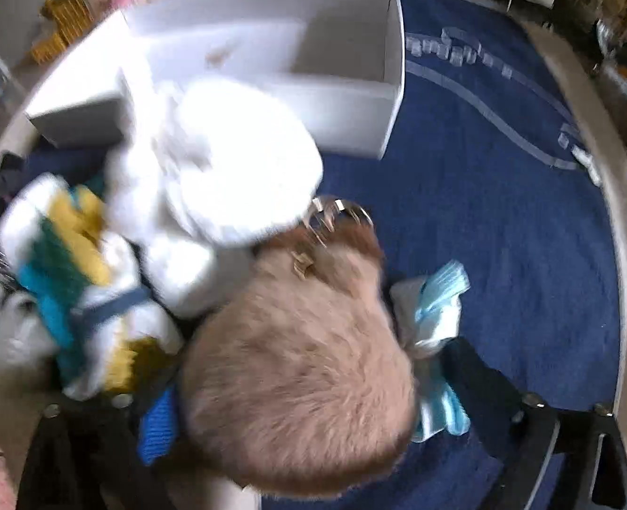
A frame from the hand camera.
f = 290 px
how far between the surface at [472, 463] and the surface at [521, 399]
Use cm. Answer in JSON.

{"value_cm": 7.6}

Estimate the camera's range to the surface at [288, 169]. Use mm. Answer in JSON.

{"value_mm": 105}

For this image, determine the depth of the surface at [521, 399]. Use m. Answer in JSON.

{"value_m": 0.061}

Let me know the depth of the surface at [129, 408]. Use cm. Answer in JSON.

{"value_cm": 6.4}

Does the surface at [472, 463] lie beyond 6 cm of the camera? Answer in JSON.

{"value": true}

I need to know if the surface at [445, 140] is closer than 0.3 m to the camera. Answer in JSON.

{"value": true}

